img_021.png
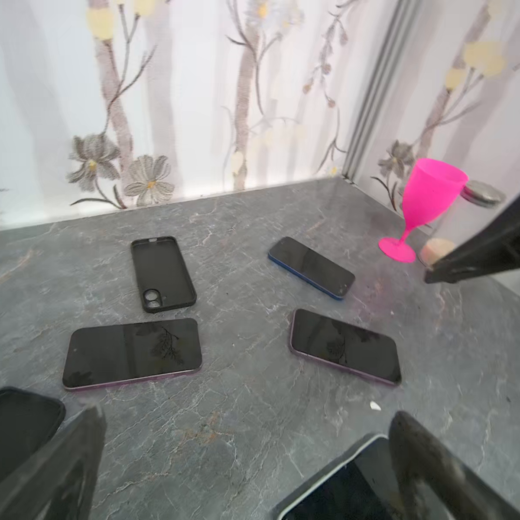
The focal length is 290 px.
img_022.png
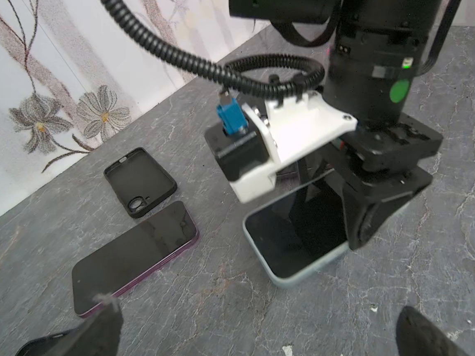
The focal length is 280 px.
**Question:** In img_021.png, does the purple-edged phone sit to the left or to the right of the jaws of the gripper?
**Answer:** Right.

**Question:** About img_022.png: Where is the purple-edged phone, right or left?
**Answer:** Left.

